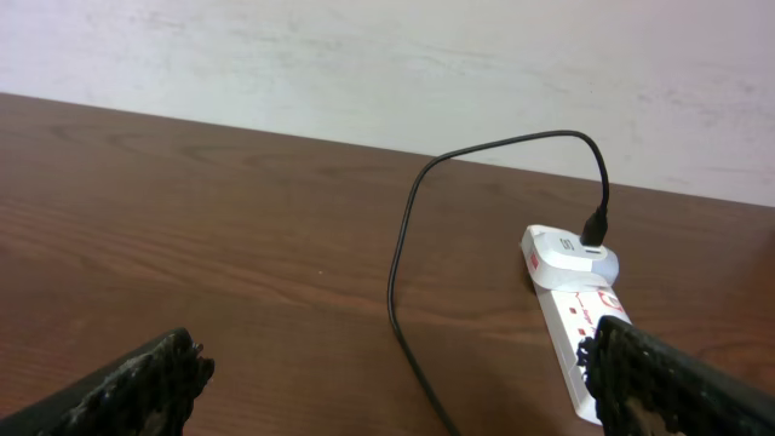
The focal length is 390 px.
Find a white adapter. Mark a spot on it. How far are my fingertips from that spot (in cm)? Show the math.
Where the fingertips would meet: pixel (382, 360), depth: about 9.5 cm
White adapter: pixel (574, 270), depth: about 32.9 cm
Ahead = object depth - fingertip depth = 32.9 - 9.5 = 23.4 cm
Right of the fingertips: about 16.0 cm
Down from the fingertips: about 1.1 cm
Total distance = sqrt(ahead^2 + right^2 + down^2) = sqrt(23.4^2 + 16.0^2 + 1.1^2) = 28.4 cm
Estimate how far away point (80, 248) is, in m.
0.350
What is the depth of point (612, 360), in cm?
8.7
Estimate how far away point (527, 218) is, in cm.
47.3
